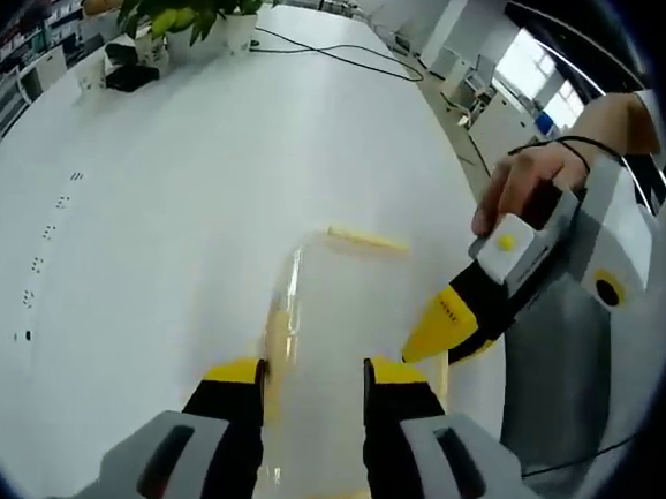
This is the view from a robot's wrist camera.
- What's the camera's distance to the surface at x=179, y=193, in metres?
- 0.210 metres
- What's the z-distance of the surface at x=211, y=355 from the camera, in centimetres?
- 16.1 centimetres
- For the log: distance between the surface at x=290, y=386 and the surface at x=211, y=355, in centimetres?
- 6.7 centimetres
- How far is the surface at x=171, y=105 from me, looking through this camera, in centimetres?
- 26.2 centimetres
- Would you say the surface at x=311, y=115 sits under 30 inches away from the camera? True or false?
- True
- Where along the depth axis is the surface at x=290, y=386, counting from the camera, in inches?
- 6.7 inches
